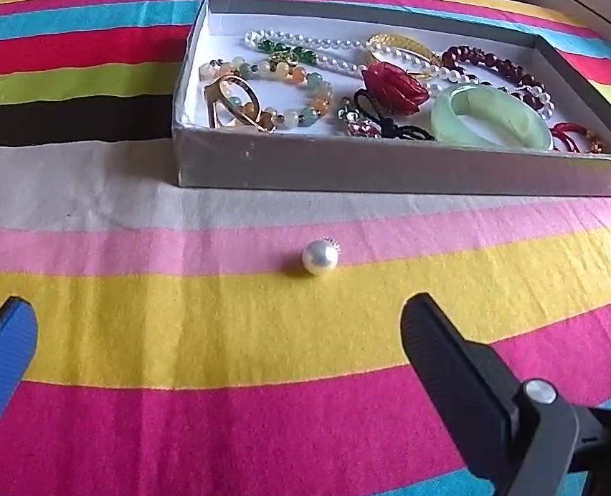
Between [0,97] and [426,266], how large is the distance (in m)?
0.266

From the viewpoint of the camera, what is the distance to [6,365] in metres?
0.084

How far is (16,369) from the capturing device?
0.090 m

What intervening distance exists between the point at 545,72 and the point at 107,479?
15.43 inches

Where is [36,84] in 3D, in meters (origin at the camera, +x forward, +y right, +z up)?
(0.233, -0.172, 0.103)

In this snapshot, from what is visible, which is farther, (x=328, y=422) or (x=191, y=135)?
(x=191, y=135)

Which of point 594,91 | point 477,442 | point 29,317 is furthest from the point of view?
point 594,91

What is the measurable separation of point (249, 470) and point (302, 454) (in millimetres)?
17

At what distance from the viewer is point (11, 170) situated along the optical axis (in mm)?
182

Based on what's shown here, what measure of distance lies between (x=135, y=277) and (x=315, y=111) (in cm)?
12.8

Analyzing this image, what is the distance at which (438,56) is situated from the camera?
0.299 m

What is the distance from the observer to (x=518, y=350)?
0.530ft

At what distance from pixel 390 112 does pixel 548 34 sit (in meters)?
0.356

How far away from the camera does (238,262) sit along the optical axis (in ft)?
0.561

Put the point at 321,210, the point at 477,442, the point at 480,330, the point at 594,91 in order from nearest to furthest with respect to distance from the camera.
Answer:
1. the point at 477,442
2. the point at 480,330
3. the point at 321,210
4. the point at 594,91

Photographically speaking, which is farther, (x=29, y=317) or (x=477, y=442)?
(x=29, y=317)

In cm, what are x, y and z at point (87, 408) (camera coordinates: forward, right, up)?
(12.4, -6.7, -5.4)

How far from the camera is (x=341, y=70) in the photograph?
27.5 centimetres

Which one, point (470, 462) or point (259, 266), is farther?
point (259, 266)

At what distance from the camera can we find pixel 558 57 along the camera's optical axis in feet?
0.984

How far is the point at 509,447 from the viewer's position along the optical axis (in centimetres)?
6.9

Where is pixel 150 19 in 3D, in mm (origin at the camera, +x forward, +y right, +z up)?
(311, -123, 186)

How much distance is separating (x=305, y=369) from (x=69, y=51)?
10.83 inches
